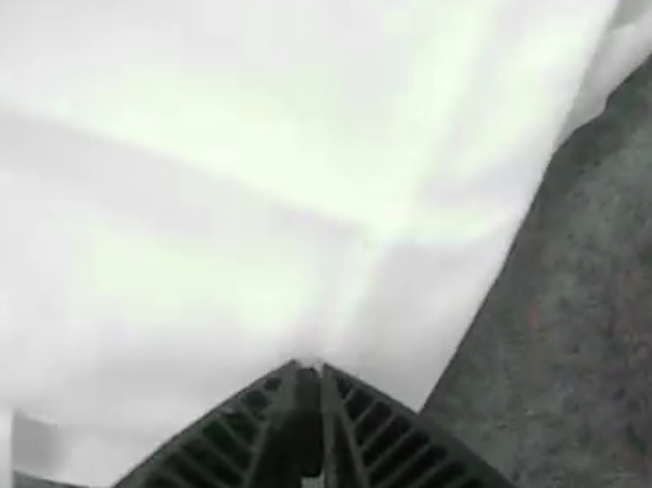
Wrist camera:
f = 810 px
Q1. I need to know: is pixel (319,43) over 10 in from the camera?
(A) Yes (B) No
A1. B

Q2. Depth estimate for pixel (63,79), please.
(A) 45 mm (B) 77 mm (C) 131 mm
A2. C

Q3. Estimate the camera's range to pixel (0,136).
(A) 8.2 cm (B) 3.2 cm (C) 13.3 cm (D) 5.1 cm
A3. C

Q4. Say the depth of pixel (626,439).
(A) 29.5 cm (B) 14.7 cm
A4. B

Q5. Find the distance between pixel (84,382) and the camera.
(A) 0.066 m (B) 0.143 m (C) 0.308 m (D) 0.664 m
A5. B

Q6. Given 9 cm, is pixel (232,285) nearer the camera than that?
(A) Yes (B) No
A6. B

